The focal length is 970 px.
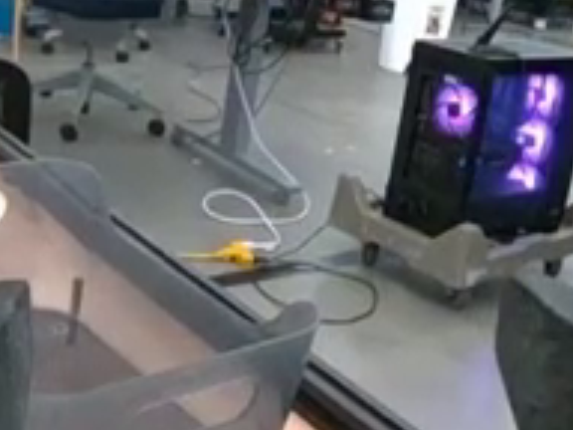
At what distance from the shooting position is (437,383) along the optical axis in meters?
2.052

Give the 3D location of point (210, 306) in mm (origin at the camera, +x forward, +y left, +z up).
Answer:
(448, 36, -41)

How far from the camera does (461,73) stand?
227.2cm

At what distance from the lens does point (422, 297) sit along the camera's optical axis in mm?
2419

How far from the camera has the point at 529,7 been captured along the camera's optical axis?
470.3cm

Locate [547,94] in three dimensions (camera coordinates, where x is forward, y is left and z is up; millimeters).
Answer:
(2385, -615, 293)

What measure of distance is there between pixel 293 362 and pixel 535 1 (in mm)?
4606

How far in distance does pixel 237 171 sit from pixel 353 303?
0.768 meters

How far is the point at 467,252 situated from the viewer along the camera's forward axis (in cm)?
229.5

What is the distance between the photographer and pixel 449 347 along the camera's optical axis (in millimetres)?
2196

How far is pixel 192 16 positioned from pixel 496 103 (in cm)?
250.1

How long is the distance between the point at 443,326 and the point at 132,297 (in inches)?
73.16

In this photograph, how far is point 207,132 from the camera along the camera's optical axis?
10.739 feet

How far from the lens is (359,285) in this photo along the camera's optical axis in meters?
2.403

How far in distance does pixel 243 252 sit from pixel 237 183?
55.2 cm

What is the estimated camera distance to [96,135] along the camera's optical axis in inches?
123.68

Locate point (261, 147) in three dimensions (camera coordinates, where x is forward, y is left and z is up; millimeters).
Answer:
(3007, 86, 211)

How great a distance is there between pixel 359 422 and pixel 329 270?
201.1 centimetres
